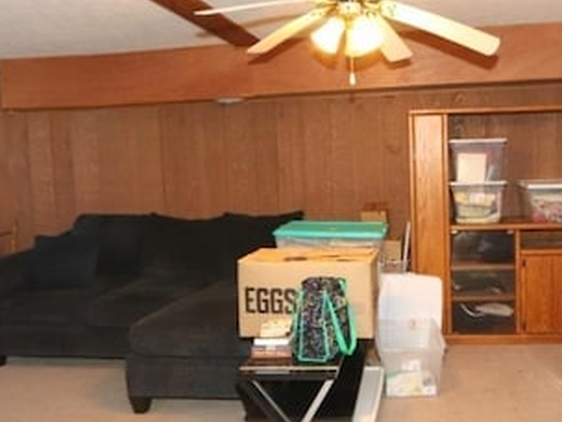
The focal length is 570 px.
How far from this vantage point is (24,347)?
4230 millimetres

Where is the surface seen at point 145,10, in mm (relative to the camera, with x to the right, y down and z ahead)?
(-732, -1125, 3279)

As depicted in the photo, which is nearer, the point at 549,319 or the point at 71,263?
the point at 549,319

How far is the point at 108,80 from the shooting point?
4584mm

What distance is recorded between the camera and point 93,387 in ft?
12.5

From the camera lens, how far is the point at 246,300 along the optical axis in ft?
8.50

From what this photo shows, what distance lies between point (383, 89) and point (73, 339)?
2.76 m

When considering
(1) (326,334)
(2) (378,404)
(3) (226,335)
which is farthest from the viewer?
(3) (226,335)

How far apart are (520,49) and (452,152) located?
2.78 ft

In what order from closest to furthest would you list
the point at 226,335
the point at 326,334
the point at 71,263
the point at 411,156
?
the point at 326,334 → the point at 226,335 → the point at 411,156 → the point at 71,263

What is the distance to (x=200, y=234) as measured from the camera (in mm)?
4608

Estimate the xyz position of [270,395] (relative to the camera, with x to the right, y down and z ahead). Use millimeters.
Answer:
(-23, 760, 2449)

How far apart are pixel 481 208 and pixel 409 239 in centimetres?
55

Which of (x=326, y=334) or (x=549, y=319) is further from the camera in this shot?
(x=549, y=319)

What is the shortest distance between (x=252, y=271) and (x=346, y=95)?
2.42 m

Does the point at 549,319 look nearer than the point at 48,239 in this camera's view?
Yes

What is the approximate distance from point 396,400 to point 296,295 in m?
1.13

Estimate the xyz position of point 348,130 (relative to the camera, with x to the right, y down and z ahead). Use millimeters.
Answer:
(575, -671, 4636)

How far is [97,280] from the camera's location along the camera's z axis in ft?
15.3

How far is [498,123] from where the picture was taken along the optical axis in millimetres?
4226

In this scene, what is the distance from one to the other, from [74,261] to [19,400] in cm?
121

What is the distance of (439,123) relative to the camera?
12.2ft

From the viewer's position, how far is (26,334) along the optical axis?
4.21 meters
